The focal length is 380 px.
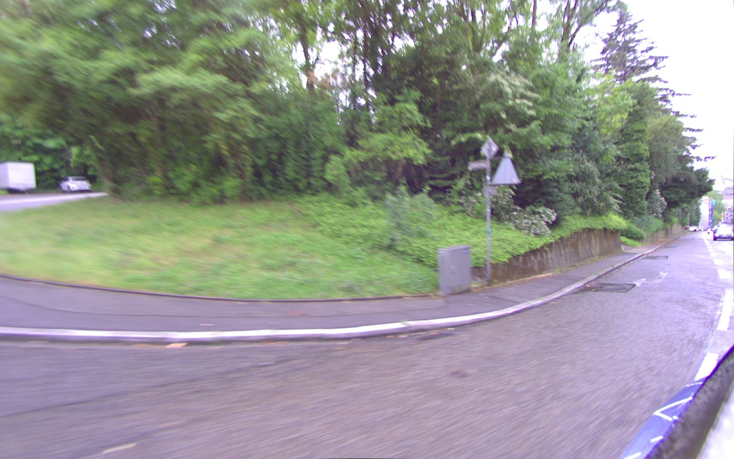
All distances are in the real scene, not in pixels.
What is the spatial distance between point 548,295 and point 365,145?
6.31 m

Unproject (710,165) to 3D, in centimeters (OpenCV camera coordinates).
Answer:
(4652, -767, 5067)

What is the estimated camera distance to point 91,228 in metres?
8.92

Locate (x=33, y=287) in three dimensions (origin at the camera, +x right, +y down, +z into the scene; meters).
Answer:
(-5.48, 0.99, 6.32)

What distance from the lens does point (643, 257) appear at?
2005cm

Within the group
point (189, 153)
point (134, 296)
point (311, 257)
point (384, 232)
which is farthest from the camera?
point (189, 153)

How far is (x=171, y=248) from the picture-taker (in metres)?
8.20

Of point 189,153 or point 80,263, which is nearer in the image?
point 80,263

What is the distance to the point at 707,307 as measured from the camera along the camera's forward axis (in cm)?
732

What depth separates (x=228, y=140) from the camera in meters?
11.9

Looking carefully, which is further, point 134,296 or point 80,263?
point 80,263

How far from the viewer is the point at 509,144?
12201 millimetres

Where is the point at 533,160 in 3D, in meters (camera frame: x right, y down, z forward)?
(6.30, -2.30, 13.92)

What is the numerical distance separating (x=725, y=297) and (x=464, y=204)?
7021 millimetres

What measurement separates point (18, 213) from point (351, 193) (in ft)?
30.9

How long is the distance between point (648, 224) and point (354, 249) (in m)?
38.4

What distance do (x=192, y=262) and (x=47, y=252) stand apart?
267 cm

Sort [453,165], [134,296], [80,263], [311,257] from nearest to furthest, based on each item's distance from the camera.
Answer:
1. [134,296]
2. [80,263]
3. [311,257]
4. [453,165]

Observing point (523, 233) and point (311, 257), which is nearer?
point (311, 257)

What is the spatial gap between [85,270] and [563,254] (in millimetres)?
14451

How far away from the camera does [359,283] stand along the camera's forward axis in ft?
25.1

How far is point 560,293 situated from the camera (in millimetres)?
9229

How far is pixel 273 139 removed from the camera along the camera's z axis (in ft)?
36.8
